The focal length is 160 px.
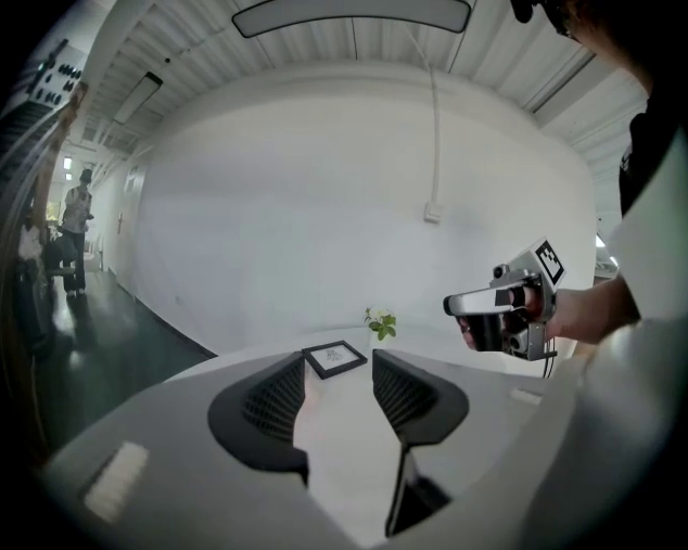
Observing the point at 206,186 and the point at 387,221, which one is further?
the point at 206,186

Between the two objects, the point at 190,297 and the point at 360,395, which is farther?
the point at 190,297

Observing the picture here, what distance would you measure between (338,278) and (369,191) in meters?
0.503

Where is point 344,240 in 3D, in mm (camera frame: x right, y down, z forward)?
(3, -186, 859)

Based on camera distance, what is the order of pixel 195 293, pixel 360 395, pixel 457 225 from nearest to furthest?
1. pixel 360 395
2. pixel 457 225
3. pixel 195 293

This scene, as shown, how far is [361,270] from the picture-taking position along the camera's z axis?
2.824ft

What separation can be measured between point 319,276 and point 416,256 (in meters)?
0.530

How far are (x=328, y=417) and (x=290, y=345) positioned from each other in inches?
10.59

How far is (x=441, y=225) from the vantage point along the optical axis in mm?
787

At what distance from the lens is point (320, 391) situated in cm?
31.7

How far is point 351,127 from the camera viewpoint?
2.603ft

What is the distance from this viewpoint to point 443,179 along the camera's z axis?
2.494ft

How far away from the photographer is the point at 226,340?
1032 millimetres

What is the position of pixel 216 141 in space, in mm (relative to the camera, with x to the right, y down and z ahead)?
(-1067, -1121, 919)

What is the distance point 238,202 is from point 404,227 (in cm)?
105.6

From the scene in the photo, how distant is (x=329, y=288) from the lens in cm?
89.1

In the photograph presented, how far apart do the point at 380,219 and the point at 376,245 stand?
0.463 feet

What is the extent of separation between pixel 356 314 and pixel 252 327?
0.701 meters

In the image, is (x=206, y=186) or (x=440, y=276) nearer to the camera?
(x=440, y=276)

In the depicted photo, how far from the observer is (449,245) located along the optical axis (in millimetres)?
789

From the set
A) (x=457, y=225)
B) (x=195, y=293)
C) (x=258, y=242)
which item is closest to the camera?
(x=457, y=225)

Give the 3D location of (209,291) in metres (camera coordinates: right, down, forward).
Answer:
(-0.999, 0.124, 1.017)

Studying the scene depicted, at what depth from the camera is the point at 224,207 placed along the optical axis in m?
0.945
